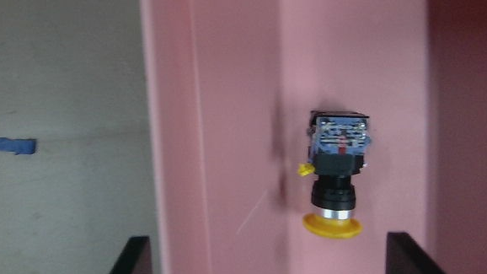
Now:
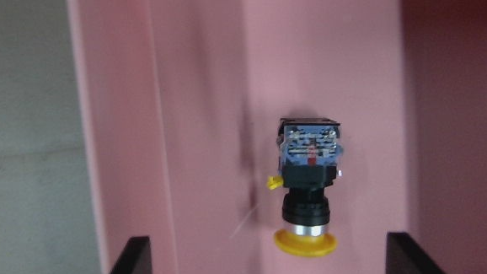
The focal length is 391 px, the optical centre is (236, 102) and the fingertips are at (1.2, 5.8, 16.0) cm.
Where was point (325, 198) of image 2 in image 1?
[352, 185]
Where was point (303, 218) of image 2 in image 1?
[331, 203]
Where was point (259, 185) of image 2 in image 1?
[288, 172]
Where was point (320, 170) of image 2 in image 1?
[349, 159]
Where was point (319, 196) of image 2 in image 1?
[347, 183]
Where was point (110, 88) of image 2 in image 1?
[168, 79]
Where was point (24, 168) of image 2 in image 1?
[69, 151]
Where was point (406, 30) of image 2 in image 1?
[432, 31]
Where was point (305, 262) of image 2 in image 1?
[332, 243]
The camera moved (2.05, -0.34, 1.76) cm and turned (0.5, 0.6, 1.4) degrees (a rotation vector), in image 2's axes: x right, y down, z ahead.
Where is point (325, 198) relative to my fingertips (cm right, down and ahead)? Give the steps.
Same point in image 1: (352, 185)
Lens distortion: small
With the camera's turn undone = (352, 185) rotated by (-0.5, -0.6, -1.4) degrees = (350, 186)
Parallax in x = 350 - 325 = 25 px
Pixels from centre = 350 - 236 = 114 px
Depth = (focal length * move right - pixels from centre * move ahead) / parallax = (391 * 2.05 - 114 * 1.76) / 25 = (801.55 - 200.64) / 25 = 600.91 / 25 = 24.0 cm
Right of the camera = (x - centre x) * depth / focal length = (325 - 236) * 24.0 / 391 = 5.5 cm
Down from the camera = (y - centre y) * depth / focal length = (198 - 102) * 24.0 / 391 = 5.9 cm
From the fingertips = (right, down, depth) - fingertips = (5.5, 5.9, 24.0) - (1.2, 5.8, 16.0) = (4.3, 0.1, 8.0) cm
If I closed now, would that point be between the fingertips? no
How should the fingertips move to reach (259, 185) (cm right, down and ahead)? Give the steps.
Same point in image 1: (288, 172)
Lens distortion: small
With the camera's turn undone = (288, 172) rotated by (-0.5, -0.6, -1.4) degrees = (286, 174)
Parallax in x = 286 - 259 = 27 px
Pixels from centre = 286 - 236 = 50 px
Depth = (focal length * move right - pixels from centre * move ahead) / parallax = (391 * 2.05 - 50 * 1.76) / 27 = (801.55 - 88) / 27 = 713.55 / 27 = 26.4 cm
Right of the camera = (x - centre x) * depth / focal length = (259 - 236) * 26.4 / 391 = 1.6 cm
Down from the camera = (y - centre y) * depth / focal length = (185 - 102) * 26.4 / 391 = 5.6 cm
From the fingertips = (right, down, depth) - fingertips = (1.6, 5.6, 26.4) - (1.2, 5.8, 16.0) = (0.4, -0.2, 10.4) cm
If I closed now, would that point be between the fingertips? no
